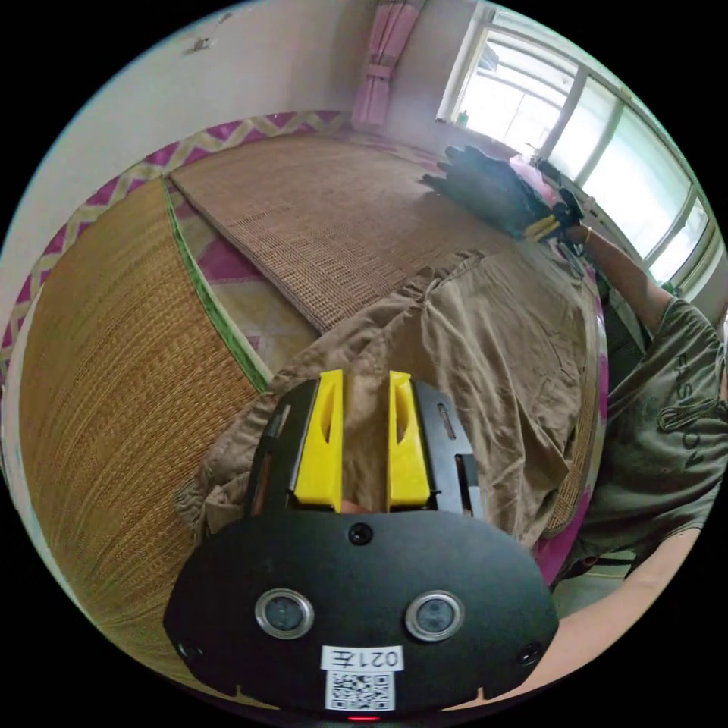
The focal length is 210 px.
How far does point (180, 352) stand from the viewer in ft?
0.694

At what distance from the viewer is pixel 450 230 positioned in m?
0.440

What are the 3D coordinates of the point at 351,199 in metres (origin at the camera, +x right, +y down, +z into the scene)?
(-0.044, -0.430, 0.437)

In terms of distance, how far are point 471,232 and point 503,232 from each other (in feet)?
0.600

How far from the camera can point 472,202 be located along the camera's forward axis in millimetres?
525

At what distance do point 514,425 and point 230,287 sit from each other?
441mm

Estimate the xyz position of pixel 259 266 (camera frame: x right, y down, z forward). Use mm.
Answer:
(-177, -168, 296)

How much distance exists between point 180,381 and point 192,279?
0.183 metres

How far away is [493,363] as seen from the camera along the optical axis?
25.5 centimetres

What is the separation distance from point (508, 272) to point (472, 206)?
1.101ft

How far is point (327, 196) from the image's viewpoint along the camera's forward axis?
1.419ft

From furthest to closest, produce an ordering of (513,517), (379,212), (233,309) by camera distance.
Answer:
(379,212)
(233,309)
(513,517)

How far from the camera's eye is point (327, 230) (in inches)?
14.22

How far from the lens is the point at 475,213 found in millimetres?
538

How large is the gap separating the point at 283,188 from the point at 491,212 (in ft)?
2.090

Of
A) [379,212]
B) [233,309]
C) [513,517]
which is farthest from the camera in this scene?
[379,212]

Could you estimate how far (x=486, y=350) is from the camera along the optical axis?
0.265 m

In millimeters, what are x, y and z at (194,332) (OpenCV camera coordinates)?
(-233, -50, 226)

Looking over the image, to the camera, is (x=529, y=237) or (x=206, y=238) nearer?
(x=206, y=238)

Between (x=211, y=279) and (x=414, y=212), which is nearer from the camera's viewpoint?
(x=211, y=279)

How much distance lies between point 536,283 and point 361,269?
46.6 centimetres

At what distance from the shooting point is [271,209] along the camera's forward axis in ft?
1.234

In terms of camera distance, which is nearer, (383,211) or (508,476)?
(508,476)
